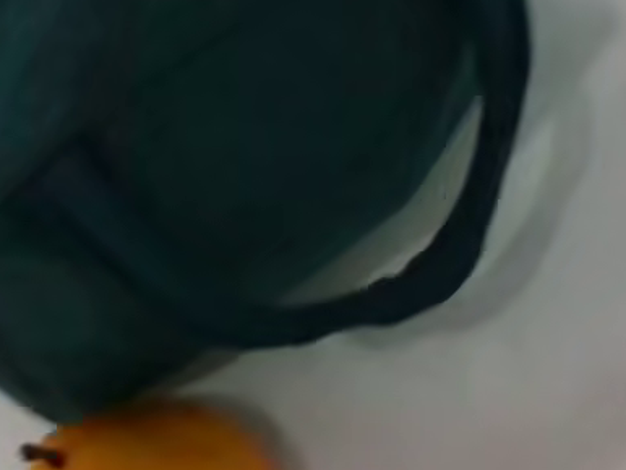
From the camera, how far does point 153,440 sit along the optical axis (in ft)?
1.054

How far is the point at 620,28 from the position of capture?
420 millimetres

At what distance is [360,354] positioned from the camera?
1.186 ft

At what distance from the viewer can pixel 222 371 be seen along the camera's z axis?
14.45 inches

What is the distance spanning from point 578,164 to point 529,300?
0.062 m

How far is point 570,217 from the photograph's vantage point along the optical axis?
379 mm

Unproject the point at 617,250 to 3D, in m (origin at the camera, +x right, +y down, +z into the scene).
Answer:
(0.111, 0.005, 0.371)

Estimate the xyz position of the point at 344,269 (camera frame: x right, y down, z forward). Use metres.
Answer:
(0.012, 0.014, 0.389)

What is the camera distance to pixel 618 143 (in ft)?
1.285

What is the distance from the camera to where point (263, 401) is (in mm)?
358

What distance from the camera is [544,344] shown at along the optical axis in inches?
14.05

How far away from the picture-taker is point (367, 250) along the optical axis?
0.391 m

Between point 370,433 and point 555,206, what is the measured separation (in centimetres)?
11.4

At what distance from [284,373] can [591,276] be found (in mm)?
117

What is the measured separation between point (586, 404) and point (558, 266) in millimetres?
52

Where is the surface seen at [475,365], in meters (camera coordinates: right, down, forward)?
(0.057, 0.046, 0.355)

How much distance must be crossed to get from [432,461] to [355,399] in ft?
0.107
